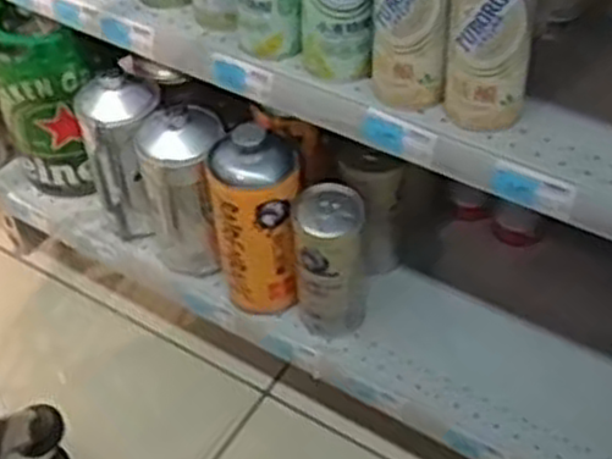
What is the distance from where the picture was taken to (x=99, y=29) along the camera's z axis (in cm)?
109.7

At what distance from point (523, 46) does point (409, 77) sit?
0.380 ft

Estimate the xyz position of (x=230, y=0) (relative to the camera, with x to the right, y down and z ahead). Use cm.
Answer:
(-8.4, -25.4, 99.3)

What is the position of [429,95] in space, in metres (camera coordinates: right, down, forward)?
(0.123, -0.133, 0.890)

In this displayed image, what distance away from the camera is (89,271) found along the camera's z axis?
4.966 ft

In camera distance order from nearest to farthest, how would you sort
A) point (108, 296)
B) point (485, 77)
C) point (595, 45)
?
point (485, 77) < point (595, 45) < point (108, 296)

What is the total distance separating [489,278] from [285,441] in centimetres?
36.7

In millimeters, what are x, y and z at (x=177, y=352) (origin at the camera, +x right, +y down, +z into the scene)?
(-191, 181, 1413)

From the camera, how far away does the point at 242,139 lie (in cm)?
104.1

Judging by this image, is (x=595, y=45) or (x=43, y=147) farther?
(x=43, y=147)

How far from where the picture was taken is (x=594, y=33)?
95.5 cm

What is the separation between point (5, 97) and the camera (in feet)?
4.17

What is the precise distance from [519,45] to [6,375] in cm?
103.0

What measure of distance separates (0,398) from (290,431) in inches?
18.77

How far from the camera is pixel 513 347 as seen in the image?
1131 millimetres

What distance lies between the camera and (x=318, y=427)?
51.35 inches

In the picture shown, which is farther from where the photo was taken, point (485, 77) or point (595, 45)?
point (595, 45)

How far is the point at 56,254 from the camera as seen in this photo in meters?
1.53

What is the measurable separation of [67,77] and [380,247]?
1.545 ft

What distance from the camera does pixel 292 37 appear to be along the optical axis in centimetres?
96.2

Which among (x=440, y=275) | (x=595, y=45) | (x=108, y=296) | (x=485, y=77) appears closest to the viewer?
(x=485, y=77)

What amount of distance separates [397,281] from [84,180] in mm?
479

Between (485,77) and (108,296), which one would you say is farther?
(108,296)
